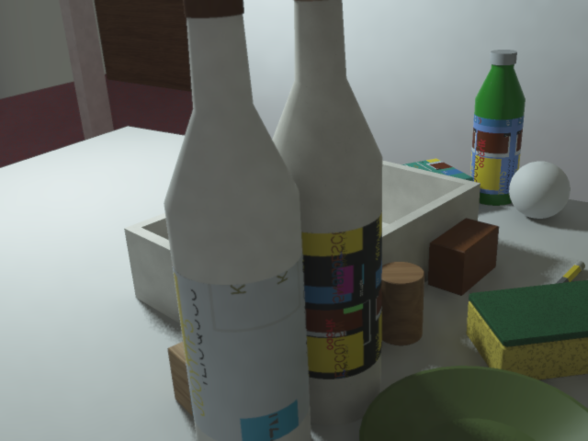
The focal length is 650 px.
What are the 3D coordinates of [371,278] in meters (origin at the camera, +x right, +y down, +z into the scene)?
(0.051, 0.038, 0.426)

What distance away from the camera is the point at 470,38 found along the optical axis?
1024mm

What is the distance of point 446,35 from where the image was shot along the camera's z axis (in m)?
1.04

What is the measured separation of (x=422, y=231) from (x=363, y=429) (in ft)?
0.79

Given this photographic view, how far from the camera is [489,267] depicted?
64.5 cm

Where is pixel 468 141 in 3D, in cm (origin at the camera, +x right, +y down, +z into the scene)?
(29.2, -13.3, 108.8)

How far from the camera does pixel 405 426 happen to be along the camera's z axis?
0.44 metres

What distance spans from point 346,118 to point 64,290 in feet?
1.32

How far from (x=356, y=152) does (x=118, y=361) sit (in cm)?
28.7

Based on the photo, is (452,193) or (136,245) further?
(452,193)

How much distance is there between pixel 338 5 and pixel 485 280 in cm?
35.9

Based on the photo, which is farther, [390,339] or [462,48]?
[462,48]

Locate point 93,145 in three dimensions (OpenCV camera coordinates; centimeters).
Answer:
(-35.1, -13.1, 113.6)

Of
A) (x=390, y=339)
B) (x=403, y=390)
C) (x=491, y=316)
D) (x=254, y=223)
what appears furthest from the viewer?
(x=390, y=339)

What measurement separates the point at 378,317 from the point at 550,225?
15.08 inches

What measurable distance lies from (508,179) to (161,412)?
514 millimetres

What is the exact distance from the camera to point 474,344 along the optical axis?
1.752 ft

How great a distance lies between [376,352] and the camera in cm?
45.5

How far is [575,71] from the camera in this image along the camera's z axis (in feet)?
3.13

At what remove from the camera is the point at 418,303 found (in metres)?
0.53

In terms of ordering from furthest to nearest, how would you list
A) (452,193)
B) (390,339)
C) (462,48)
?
1. (462,48)
2. (452,193)
3. (390,339)

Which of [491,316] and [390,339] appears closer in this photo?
[491,316]

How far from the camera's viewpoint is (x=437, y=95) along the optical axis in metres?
1.09
